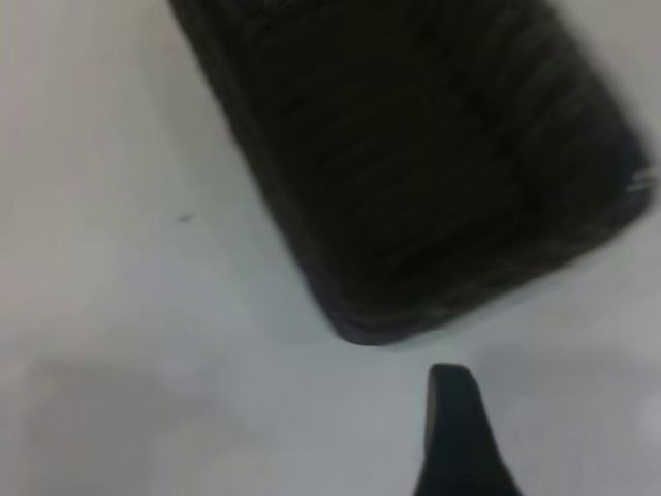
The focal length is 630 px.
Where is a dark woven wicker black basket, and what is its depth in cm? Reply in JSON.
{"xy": [413, 155], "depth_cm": 43.9}
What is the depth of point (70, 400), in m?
0.46
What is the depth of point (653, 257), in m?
0.41
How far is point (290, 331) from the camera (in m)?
0.44
